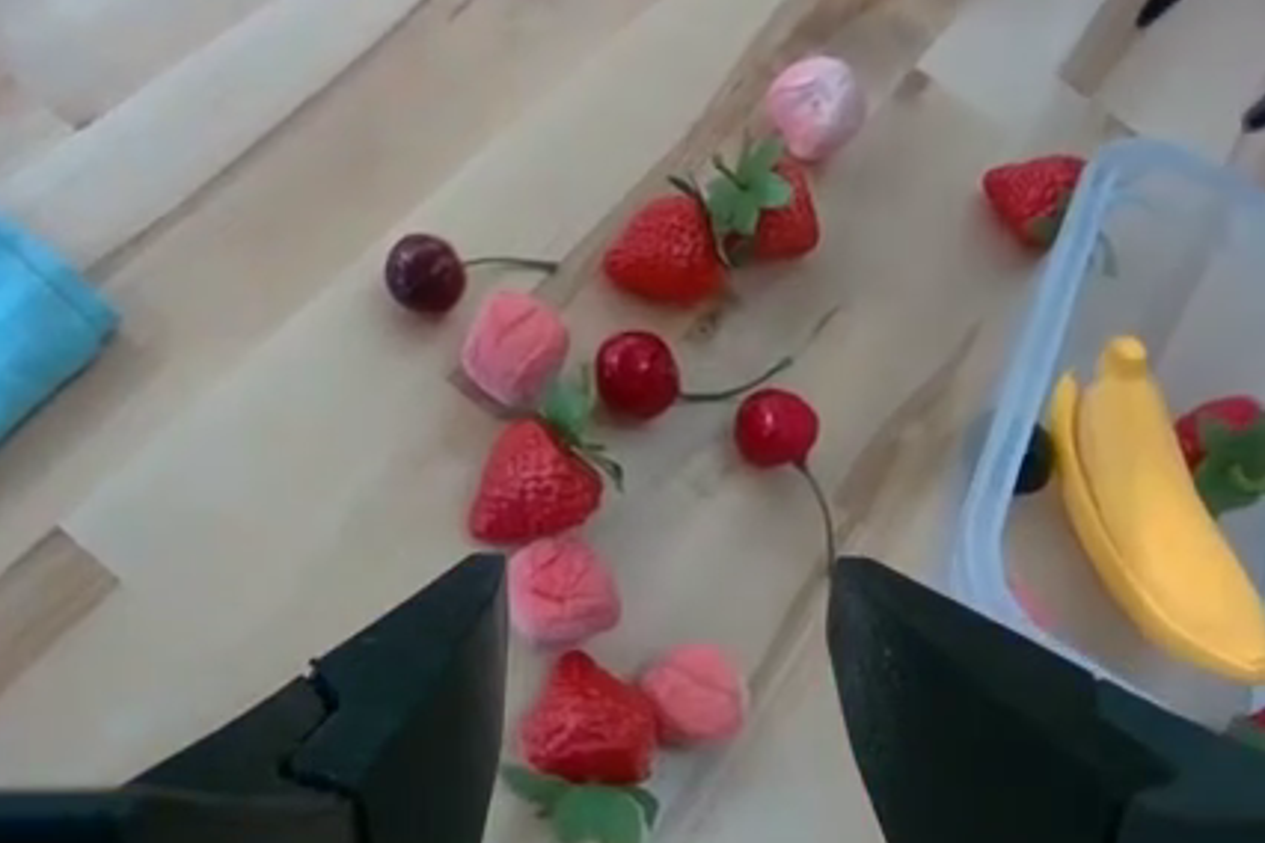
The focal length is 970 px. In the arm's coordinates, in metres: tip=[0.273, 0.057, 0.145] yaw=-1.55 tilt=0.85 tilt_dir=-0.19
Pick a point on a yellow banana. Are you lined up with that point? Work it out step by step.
Yellow banana: at (1150, 515)
Spot straight below the gripper: (487, 777)
Error right in the picture ≈ 0.174 m
Error up in the picture ≈ 0.068 m
Picture right, in the arm's axes = (cos(yaw), sin(yaw)) = (cos(-1.55), sin(-1.55)) = (0.021, -1.000)
Picture up, in the arm's axes = (-sin(yaw), cos(yaw)) = (1.000, 0.021)
Move = error right × picture right + error up × picture up = 0.174 × (0.021, -1.000) + 0.068 × (1.000, 0.021) = (0.072, -0.173) m
New position = tip + move = (0.273, 0.057) + (0.072, -0.173) = (0.345, -0.116) m
Length of the move = √(0.072² + (-0.173)²) = 0.187 m
Lined up (within 0.02 m)? 0.187 ≥ 0.02, so no
